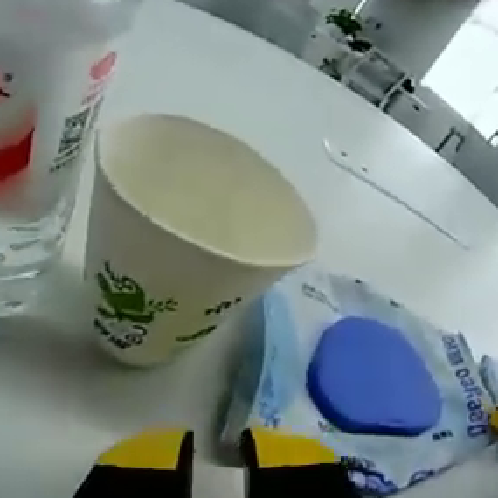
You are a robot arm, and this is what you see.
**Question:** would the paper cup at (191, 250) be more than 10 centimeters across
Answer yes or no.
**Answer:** no

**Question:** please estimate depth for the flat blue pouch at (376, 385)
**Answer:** 18.5 centimeters

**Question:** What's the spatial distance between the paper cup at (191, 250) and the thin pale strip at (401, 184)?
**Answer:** 50.9 centimeters

